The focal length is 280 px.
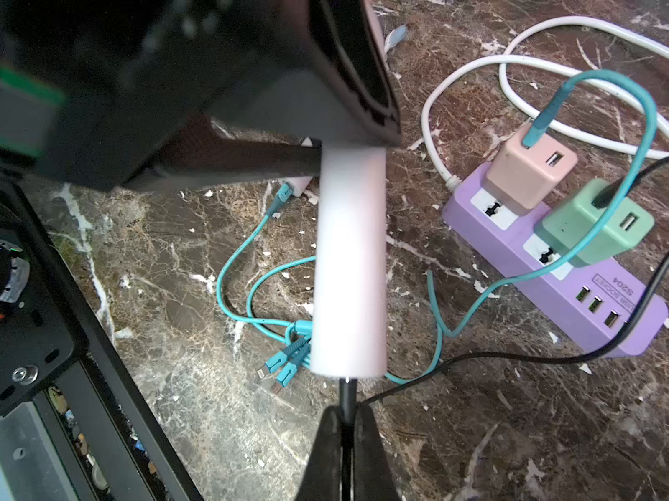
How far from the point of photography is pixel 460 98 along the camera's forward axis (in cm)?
28.8

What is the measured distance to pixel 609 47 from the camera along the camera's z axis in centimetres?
30.0

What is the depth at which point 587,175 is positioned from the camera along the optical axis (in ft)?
0.83

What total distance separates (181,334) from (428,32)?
0.38 meters

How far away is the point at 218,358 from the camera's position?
8.57 inches

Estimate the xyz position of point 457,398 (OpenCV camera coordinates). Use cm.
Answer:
(8.9, 10.0, 19.8)

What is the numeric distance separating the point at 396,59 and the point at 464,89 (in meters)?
0.08

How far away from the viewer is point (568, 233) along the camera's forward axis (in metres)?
0.18

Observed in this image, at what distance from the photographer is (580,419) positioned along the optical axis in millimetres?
189

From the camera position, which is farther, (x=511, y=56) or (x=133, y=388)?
(x=511, y=56)

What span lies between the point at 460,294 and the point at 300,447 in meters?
0.16

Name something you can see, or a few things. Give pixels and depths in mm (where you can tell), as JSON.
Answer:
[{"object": "black cable", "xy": [656, 281]}, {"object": "pink adapter", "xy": [527, 170], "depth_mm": 176}, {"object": "green adapter", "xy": [592, 226]}]

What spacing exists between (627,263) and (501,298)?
4.40 inches

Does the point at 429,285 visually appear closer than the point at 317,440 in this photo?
No

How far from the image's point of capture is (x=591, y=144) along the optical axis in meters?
0.26

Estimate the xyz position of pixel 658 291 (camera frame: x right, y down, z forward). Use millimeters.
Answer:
(259, 30, 214)

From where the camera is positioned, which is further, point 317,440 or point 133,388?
point 133,388

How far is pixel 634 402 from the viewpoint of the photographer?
190mm
